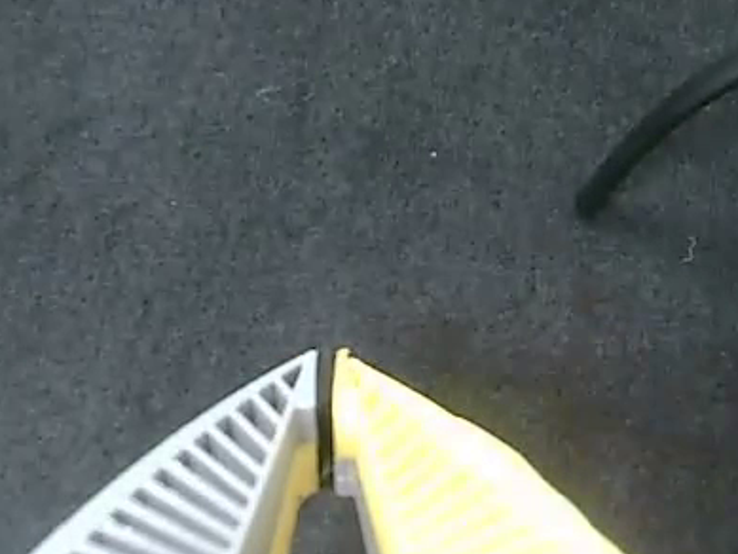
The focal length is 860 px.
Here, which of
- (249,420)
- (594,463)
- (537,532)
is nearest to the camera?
(537,532)

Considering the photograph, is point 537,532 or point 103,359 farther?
point 103,359

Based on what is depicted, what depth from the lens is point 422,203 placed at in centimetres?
14.7

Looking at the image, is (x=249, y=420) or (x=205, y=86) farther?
(x=205, y=86)

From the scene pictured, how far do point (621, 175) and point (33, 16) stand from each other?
108 mm

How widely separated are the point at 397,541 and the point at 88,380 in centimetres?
7.3

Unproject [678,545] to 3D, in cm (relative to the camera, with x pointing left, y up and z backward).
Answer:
(-4.8, -4.2, -13.7)

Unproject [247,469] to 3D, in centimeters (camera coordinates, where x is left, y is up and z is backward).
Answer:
(1.4, -2.2, -10.2)

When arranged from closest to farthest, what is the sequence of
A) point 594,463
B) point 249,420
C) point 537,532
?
point 537,532
point 249,420
point 594,463

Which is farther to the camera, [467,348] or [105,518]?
[467,348]

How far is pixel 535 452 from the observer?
0.140 meters

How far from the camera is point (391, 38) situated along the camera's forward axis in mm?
152

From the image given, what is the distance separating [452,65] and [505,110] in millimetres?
12

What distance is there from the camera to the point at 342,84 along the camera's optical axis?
0.151m

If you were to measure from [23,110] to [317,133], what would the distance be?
5.3 centimetres

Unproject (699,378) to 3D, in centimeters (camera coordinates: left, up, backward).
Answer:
(-5.3, -1.6, -14.1)

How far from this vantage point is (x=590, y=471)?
139 millimetres

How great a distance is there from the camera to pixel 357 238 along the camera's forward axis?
0.147 meters

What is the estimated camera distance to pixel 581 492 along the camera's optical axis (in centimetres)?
13.9

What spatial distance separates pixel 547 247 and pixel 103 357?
0.077m

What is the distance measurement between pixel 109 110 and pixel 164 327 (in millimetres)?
40

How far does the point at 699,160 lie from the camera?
5.75 inches

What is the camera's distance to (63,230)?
0.491ft
